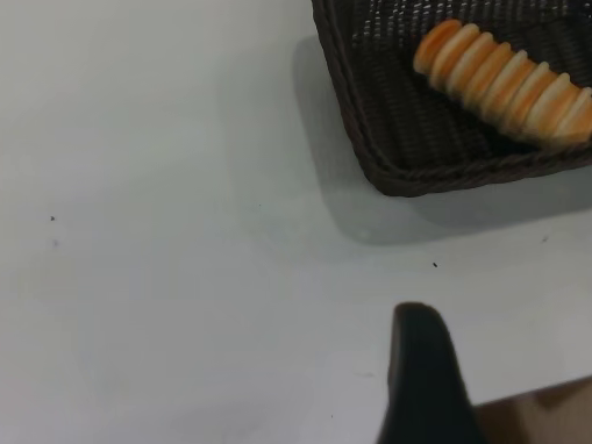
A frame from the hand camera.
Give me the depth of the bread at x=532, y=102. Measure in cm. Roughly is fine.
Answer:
Roughly 53cm.
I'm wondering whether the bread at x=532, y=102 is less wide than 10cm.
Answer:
Yes.
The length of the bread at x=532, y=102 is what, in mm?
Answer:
Roughly 147mm.
